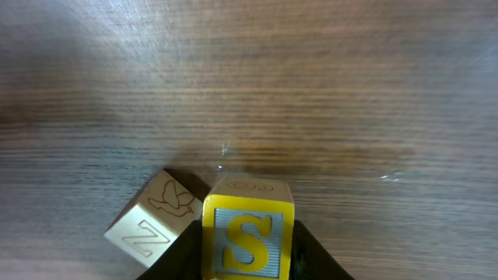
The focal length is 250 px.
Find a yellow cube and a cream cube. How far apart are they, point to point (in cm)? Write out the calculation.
Yellow cube: pixel (247, 216), depth ≈ 8.2 cm
Cream cube: pixel (158, 214), depth ≈ 11.0 cm
Offset in the image plane ≈ 4.0 cm
Depth offset = 11.0 - 8.2 = 2.8 cm
Distance = √(offset in the image plane² + depth offset²) = √(4.0² + 2.8²) = 4.9 cm
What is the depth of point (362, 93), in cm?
10.7
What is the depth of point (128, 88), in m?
0.12
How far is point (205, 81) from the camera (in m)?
0.11
